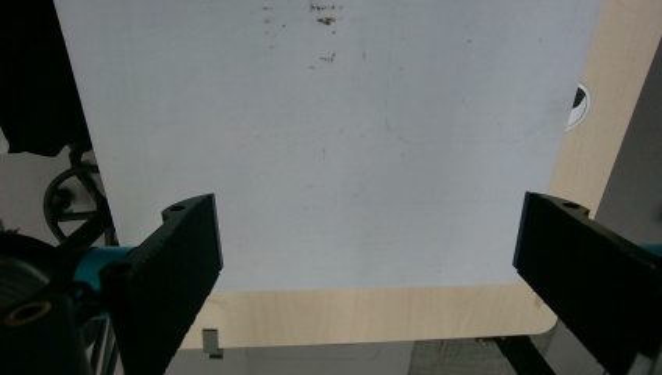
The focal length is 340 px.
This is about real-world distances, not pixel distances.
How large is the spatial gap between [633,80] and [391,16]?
0.294 m

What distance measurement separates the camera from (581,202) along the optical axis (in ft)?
1.433

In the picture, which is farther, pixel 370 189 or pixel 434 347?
pixel 434 347

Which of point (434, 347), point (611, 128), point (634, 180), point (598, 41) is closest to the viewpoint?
point (598, 41)

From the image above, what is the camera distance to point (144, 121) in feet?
1.110

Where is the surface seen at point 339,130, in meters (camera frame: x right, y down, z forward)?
(0.010, -0.059, 0.356)

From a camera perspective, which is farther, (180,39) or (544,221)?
(180,39)

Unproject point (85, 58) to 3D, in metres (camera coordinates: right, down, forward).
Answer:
(-0.227, -0.119, 0.312)

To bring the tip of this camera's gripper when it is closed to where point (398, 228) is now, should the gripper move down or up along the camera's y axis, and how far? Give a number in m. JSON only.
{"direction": "down", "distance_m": 0.044}

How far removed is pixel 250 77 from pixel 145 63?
97mm

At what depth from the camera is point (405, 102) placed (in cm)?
34.8

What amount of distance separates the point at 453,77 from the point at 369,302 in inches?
12.36

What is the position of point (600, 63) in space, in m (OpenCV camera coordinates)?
(0.296, -0.136, 0.370)

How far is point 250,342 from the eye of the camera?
0.495 meters

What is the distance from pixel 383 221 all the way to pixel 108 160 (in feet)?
1.005

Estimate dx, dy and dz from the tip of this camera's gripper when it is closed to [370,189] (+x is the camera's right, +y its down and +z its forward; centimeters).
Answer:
(3.7, -0.3, 27.3)

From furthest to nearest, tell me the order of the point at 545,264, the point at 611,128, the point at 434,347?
the point at 434,347 → the point at 611,128 → the point at 545,264

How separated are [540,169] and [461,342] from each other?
1.327 metres

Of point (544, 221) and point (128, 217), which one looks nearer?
point (544, 221)

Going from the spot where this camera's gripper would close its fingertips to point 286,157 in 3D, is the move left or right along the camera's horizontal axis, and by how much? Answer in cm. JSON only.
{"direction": "left", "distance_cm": 5.6}

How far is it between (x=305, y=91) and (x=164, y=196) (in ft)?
0.630

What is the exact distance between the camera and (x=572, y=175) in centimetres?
42.2

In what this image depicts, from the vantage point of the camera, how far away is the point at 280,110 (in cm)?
34.3

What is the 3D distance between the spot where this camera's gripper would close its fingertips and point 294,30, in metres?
0.256

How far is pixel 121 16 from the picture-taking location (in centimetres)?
30.1

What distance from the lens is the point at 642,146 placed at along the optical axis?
1.179m

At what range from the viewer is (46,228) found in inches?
43.78
